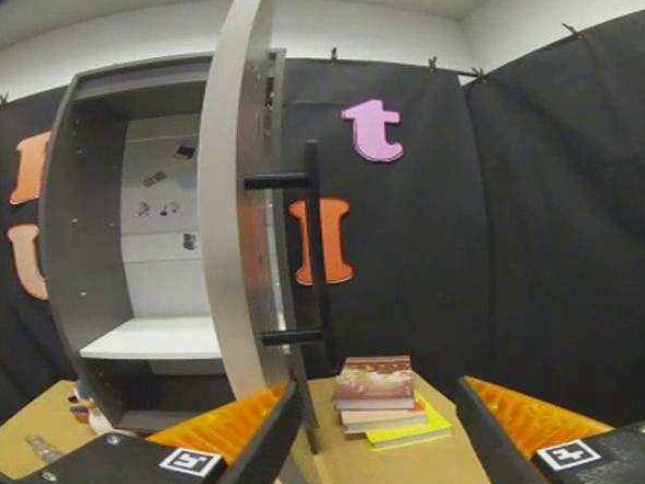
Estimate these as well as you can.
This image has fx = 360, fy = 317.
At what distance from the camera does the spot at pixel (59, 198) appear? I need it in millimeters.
194 mm

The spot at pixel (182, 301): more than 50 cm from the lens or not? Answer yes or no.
no

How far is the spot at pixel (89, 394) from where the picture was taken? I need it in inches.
8.3 in

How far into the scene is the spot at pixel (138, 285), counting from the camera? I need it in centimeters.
30.5 cm

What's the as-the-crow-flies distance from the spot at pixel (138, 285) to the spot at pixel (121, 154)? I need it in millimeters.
139 mm

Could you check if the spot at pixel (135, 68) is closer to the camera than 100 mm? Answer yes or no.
no

